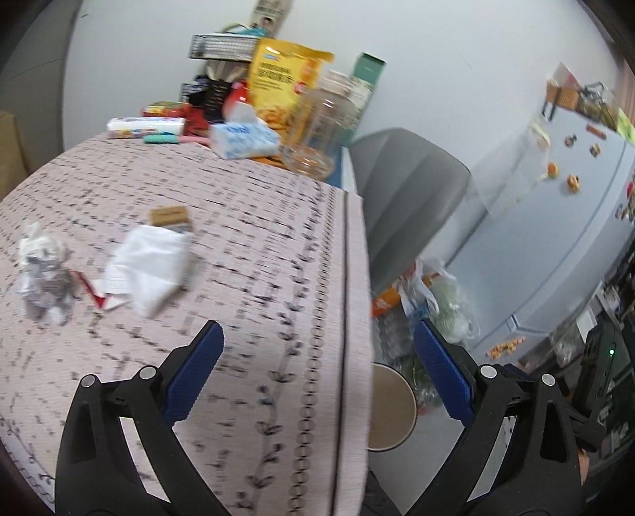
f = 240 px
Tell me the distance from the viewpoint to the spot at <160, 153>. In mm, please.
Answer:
That's 377 millimetres.
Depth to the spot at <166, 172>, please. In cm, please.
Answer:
The spot at <166, 172> sits about 34.0 centimetres away.
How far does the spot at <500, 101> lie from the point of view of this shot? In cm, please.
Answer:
Close to 62.5 centimetres.
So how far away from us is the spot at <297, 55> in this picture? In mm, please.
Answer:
About 464 millimetres from the camera.
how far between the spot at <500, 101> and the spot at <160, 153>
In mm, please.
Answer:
approx 1157 millimetres
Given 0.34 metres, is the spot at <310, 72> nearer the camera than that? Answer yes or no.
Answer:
No
